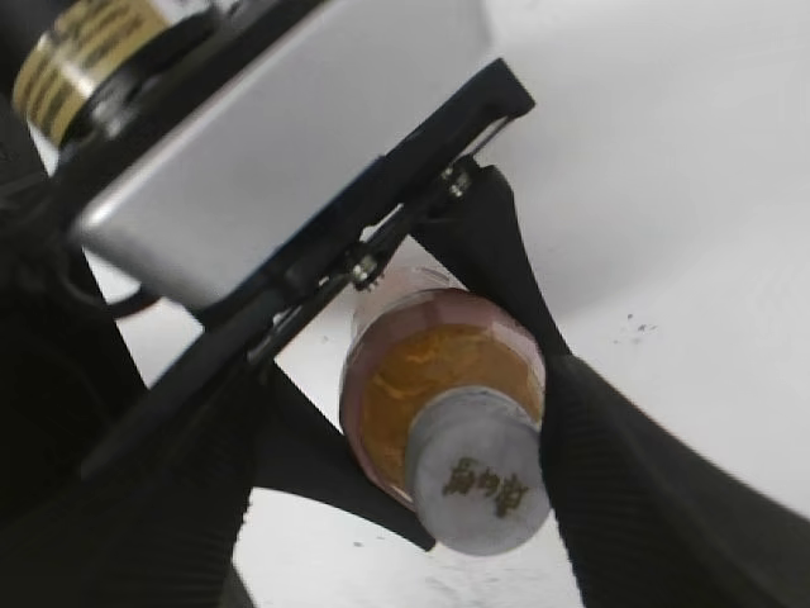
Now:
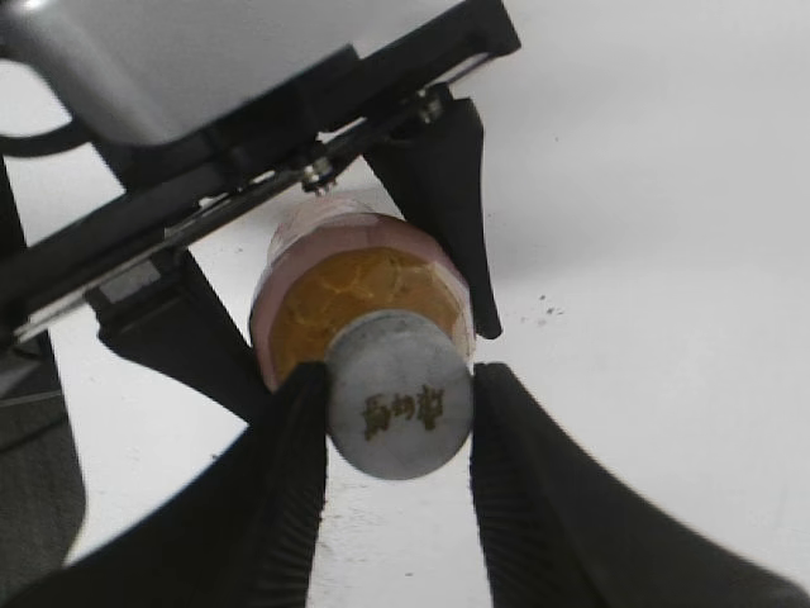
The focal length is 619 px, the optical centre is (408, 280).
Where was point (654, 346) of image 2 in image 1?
[764, 337]
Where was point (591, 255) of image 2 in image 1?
[667, 261]
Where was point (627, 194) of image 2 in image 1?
[687, 192]
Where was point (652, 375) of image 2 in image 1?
[770, 368]
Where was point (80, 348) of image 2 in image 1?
hidden
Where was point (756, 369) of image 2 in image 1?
out of view
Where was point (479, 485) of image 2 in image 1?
on the gripper
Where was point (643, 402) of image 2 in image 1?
[768, 397]
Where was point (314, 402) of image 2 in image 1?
on the gripper
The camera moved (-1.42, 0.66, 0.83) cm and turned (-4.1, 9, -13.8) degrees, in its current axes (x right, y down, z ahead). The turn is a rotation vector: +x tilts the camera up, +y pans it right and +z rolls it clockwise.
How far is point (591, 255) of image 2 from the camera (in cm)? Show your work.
Same point in image 1: (667, 261)
Lens distortion: small
With the camera's turn undone = (667, 261) rotated by (4.1, -9, 13.8) degrees = (562, 267)
Disparity in x = 562 - 591 = -29 px
Pixels from centre = 562 - 408 = 154 px
Depth = (focal length · move right - pixels from centre · move ahead) / disparity = (619 · (-1.42) - 154 · 0.83) / (-29) = (-878.98 - 127.82) / (-29) = -1006.8 / (-29) = 34.7 cm
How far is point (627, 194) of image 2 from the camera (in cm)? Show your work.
Same point in image 1: (687, 192)
Lens distortion: small
With the camera's turn undone = (687, 192) rotated by (4.1, -9, 13.8) degrees = (597, 208)
Disparity in x = 597 - 627 = -30 px
Pixels from centre = 597 - 408 = 189 px
Depth = (focal length · move right - pixels from centre · move ahead) / disparity = (619 · (-1.42) - 189 · 0.83) / (-30) = (-878.98 - 156.87) / (-30) = -1035.85 / (-30) = 34.5 cm
